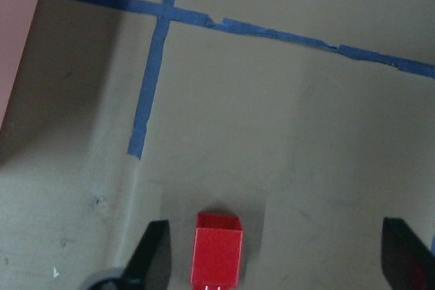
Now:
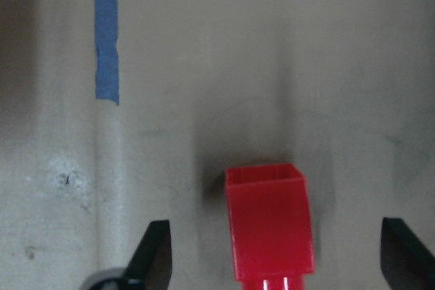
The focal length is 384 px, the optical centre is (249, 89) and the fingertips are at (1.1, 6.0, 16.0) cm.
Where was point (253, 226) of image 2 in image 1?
[206, 252]
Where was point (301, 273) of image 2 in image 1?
[229, 287]
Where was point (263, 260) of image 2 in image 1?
[208, 274]
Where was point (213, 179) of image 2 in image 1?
[188, 218]
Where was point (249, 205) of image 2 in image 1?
[207, 242]
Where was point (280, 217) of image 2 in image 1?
[223, 251]
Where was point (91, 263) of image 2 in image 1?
[100, 257]
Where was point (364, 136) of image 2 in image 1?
[287, 209]
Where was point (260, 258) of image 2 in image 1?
[206, 272]
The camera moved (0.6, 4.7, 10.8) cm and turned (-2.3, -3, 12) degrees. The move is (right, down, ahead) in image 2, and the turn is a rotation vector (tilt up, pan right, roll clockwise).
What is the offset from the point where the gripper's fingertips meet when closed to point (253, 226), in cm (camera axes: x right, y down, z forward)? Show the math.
Match in image 1: (206, 252)
Lens distortion: small, but there's too little parallax to triangulate reliably
Depth by eye: about 14.5 cm
Right of the camera = (x - centre x) * depth / focal length = (253 - 249) * 14.5 / 384 = 0.2 cm
Down from the camera = (y - centre y) * depth / focal length = (226 - 89) * 14.5 / 384 = 5.2 cm
From the fingertips = (right, down, depth) - fingertips = (0.2, 5.2, 14.5) - (1.1, 6.0, 16.0) = (-0.9, -0.8, -1.5) cm
Between the fingers? yes
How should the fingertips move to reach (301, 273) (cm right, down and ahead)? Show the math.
Match in image 1: (229, 287)
Lens distortion: small
Without the rotation = (229, 287) rotated by (2.3, 3, -12) degrees = (288, 266)
Disparity in x = 288 - 301 = -13 px
Pixels from centre = 288 - 249 = 39 px
Depth = (focal length * move right - pixels from centre * move ahead) / disparity = (384 * 0.6 - 39 * 10.8) / (-13) = (230.4 - 421.2) / (-13) = -190.8 / (-13) = 14.7 cm
Right of the camera = (x - centre x) * depth / focal length = (301 - 249) * 14.7 / 384 = 2.0 cm
Down from the camera = (y - centre y) * depth / focal length = (273 - 89) * 14.7 / 384 = 7.0 cm
From the fingertips = (right, down, depth) - fingertips = (2.0, 7.0, 14.7) - (1.1, 6.0, 16.0) = (0.9, 1.0, -1.3) cm
Between the fingers? yes
